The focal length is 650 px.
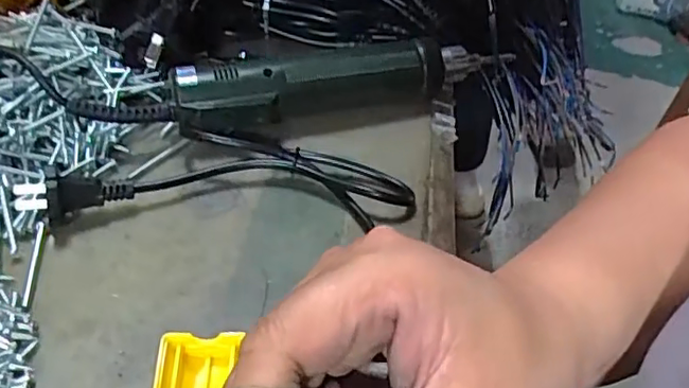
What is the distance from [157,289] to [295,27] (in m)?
0.267

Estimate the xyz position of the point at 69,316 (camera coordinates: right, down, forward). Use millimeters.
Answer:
(-132, 59, 309)

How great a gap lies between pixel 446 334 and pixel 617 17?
2461mm

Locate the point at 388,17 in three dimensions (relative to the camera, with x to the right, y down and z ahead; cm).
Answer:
(3.4, -13.7, 50.2)

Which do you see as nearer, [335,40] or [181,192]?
[181,192]

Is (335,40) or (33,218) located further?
(335,40)

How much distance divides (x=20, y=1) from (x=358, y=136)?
0.256 meters

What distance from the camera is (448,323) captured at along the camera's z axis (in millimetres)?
169

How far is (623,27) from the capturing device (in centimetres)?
228.5

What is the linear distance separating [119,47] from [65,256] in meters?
0.170

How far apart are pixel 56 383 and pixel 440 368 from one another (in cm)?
19.3

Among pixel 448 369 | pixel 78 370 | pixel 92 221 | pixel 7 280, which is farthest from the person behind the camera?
pixel 92 221

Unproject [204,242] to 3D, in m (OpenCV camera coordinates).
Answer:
(-0.076, 0.026, 0.352)

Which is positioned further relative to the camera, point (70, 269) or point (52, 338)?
point (70, 269)

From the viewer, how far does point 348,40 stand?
0.521m

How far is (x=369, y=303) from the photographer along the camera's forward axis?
0.162 metres

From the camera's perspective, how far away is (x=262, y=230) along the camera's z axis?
36.3 cm

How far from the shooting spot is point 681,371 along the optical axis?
0.702 feet

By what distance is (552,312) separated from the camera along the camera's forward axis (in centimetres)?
20.9

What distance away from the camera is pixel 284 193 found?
388 mm

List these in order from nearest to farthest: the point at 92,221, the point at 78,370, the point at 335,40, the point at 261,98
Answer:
the point at 78,370 < the point at 92,221 < the point at 261,98 < the point at 335,40

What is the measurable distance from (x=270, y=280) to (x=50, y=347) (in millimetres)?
107

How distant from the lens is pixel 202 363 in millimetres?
258
